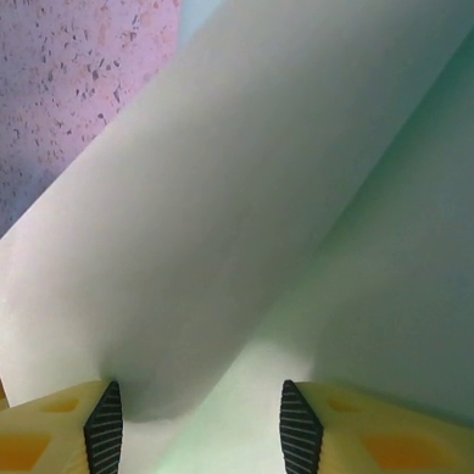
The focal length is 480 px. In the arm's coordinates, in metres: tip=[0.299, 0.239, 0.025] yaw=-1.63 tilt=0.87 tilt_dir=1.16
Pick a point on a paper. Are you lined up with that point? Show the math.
Paper: at (137, 277)
Going straight down, the gripper lands at: (263, 373)
Error right in the picture ~ -0.011 m
Error up in the picture ~ 0.025 m
Picture right, in the arm's axes = (cos(yaw), sin(yaw)) = (cos(-1.63), sin(-1.63)) = (-0.059, -0.998)
Picture up, in the arm's axes = (-sin(yaw), cos(yaw)) = (0.998, -0.059)
Move = error right * picture right + error up * picture up = -0.011 * (-0.059, -0.998) + 0.025 * (0.998, -0.059) = (0.026, 0.010) m
New position = tip + move = (0.299, 0.239) + (0.026, 0.010) = (0.325, 0.249) m
Distance to move = sqrt(0.026**2 + 0.010**2) = 0.028 m
Lined up (within 0.02 m)? 0.028 >= 0.02, so no
